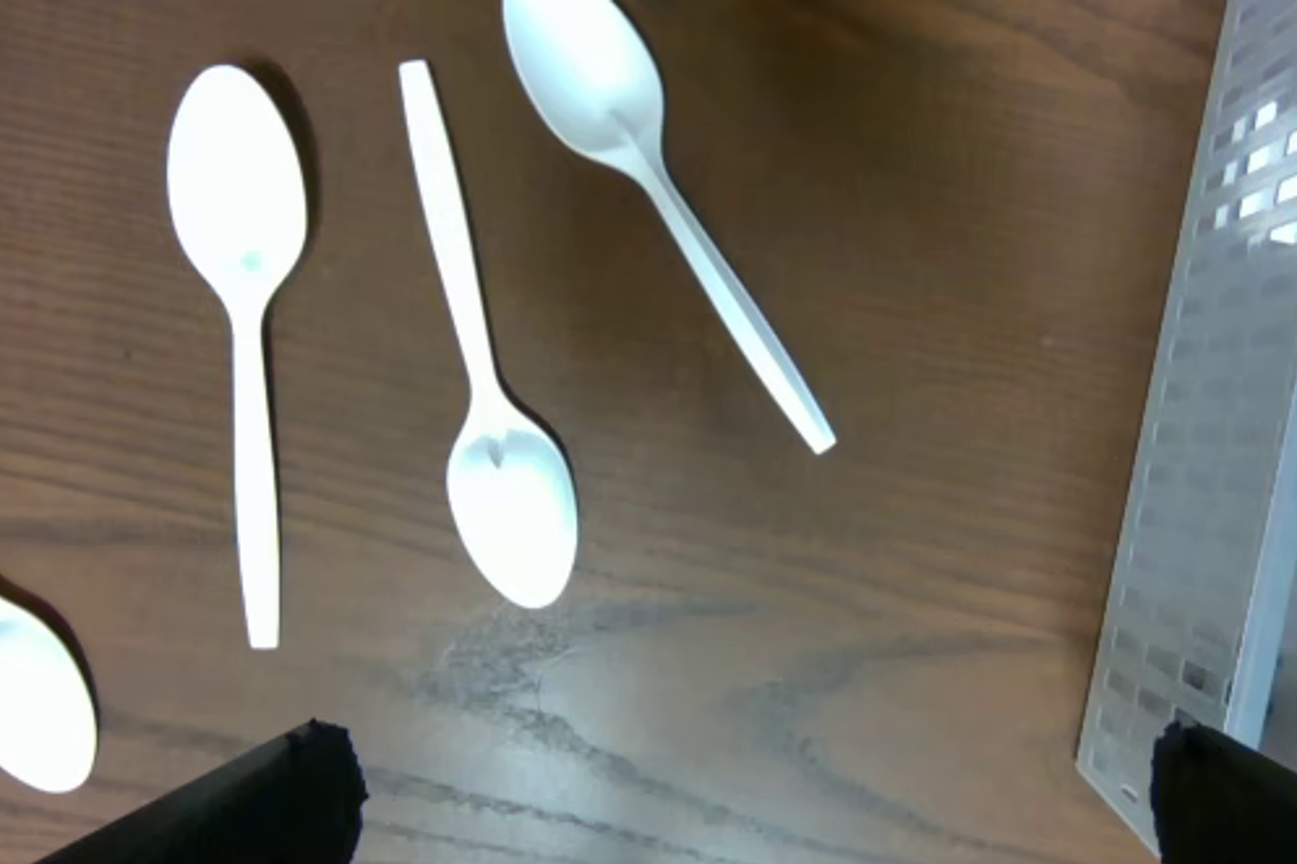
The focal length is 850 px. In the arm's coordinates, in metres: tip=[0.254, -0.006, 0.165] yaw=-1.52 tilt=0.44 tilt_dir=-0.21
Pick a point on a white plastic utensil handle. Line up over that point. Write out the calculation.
White plastic utensil handle: at (257, 465)
Spot straight below the gripper: (678, 558)
Error right in the picture ≈ -0.128 m
Error up in the picture ≈ 0.029 m
Picture right, in the arm's axes = (cos(yaw), sin(yaw)) = (cos(-1.52), sin(-1.52)) = (0.051, -0.999)
Picture up, in the arm's axes = (-sin(yaw), cos(yaw)) = (0.999, 0.051)
Move = error right × picture right + error up × picture up = -0.128 × (0.051, -0.999) + 0.029 × (0.999, 0.051) = (0.022, 0.129) m
Goal = tip + move = (0.254, -0.006) + (0.022, 0.129) = (0.276, 0.123) m
Distance to move = √(0.022² + 0.129²) = 0.131 m
Lined up before moving (within 0.02 m)? 0.131 ≥ 0.02, so no
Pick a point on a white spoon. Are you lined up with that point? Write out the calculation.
White spoon: at (507, 471)
Spot straight below the gripper: (678, 558)
Error right in the picture ≈ -0.054 m
Error up in the picture ≈ 0.028 m
Picture right, in the arm's axes = (cos(yaw), sin(yaw)) = (cos(-1.52), sin(-1.52)) = (0.051, -0.999)
Picture up, in the arm's axes = (-sin(yaw), cos(yaw)) = (0.999, 0.051)
Move = error right × picture right + error up × picture up = -0.054 × (0.051, -0.999) + 0.028 × (0.999, 0.051) = (0.025, 0.055) m
Goal = tip + move = (0.254, -0.006) + (0.025, 0.055) = (0.279, 0.049) m
Distance to move = √(0.025² + 0.055²) = 0.060 m
Lined up (within 0.02 m)? 0.060 ≥ 0.02, so no
